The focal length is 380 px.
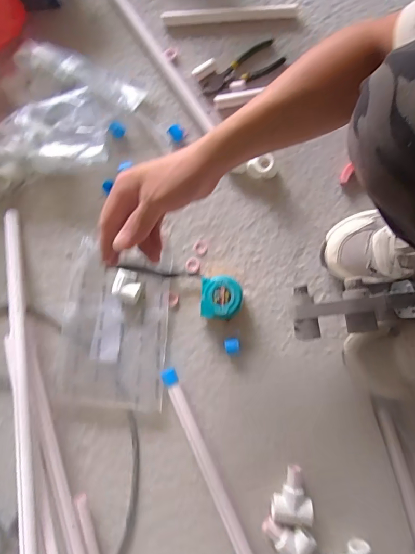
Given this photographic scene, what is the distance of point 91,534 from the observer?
1.928 feet

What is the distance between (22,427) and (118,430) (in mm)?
131

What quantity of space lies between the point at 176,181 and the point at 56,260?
1.106 ft

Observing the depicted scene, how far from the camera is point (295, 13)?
620mm

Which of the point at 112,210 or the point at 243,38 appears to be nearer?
the point at 112,210

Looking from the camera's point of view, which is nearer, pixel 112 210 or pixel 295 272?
pixel 112 210

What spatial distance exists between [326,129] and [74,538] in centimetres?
61.2

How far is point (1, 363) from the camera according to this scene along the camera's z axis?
61.9 cm

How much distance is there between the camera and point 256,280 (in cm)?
61.2

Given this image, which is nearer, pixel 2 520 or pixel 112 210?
pixel 112 210

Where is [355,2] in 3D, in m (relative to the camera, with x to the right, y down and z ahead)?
(0.277, -0.515, 0.622)

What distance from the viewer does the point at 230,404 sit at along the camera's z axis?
0.607m

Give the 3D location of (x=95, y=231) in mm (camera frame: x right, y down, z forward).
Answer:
(-176, -80, 615)

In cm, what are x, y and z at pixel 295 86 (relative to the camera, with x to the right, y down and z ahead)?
(9.2, -19.9, 36.3)

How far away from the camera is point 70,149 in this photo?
56.6 cm

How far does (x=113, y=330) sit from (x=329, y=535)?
0.420 metres

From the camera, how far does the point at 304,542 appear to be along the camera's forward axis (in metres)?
0.576

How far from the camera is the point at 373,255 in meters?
0.548

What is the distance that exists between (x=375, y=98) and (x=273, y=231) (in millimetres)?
412

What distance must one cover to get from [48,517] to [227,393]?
27.6cm

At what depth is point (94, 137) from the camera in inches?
22.51
